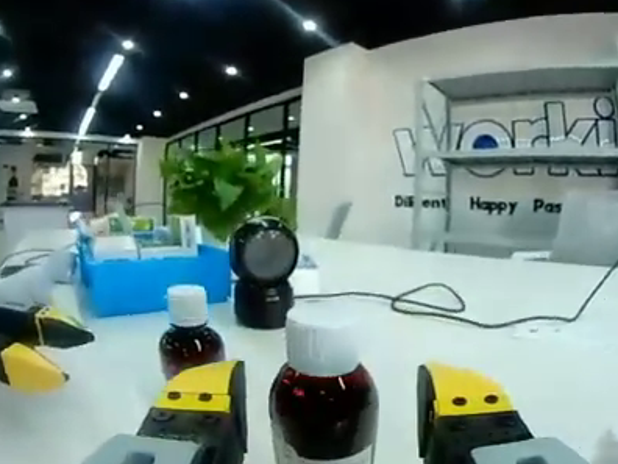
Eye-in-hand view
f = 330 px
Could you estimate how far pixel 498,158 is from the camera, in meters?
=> 1.987 m
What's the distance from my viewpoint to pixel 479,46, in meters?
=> 2.247 m
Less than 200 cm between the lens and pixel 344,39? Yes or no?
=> no
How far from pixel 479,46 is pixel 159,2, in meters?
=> 3.054 m
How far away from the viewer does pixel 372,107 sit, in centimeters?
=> 310.4 cm
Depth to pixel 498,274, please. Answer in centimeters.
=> 65.7 cm
